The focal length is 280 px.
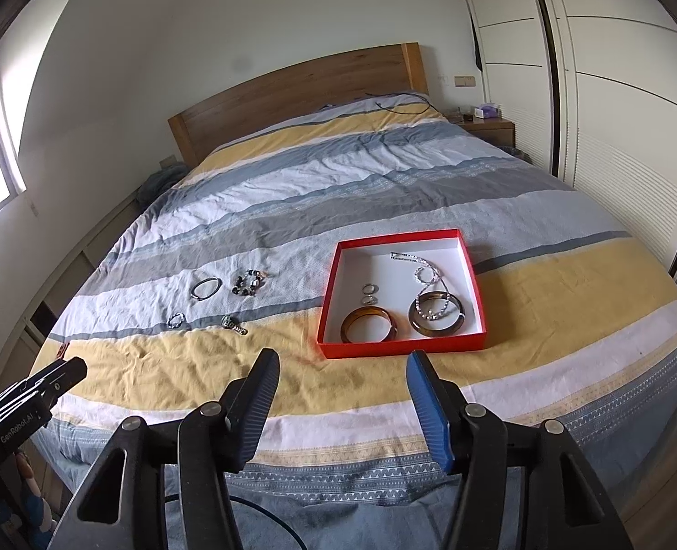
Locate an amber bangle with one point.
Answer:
(369, 324)

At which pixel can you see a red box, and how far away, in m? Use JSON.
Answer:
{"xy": [331, 291], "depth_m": 0.405}

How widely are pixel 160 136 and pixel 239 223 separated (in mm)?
1755

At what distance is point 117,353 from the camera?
0.449m

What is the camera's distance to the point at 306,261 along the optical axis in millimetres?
521

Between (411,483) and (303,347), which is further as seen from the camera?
(303,347)

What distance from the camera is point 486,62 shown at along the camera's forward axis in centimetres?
136.4

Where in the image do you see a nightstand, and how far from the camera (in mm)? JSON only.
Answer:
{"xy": [492, 126], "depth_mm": 1426}

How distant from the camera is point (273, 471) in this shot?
244mm

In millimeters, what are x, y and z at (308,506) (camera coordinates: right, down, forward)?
(-31, 229, 210)

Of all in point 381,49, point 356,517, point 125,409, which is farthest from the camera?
point 381,49

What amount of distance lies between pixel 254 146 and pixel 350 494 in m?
1.621

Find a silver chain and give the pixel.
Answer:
(421,271)

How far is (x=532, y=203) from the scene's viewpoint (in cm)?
47.4

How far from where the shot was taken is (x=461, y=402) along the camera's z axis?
7.7 centimetres

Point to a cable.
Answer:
[409,113]

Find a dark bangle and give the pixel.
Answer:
[436, 318]

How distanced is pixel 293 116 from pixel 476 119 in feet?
4.033

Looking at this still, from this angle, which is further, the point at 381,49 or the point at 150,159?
the point at 150,159

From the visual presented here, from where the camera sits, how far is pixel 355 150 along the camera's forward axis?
1036 mm

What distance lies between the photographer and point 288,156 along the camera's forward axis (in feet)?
3.918

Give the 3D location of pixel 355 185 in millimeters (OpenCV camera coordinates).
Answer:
(44, -241, 733)

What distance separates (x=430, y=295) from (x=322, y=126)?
1.346 metres
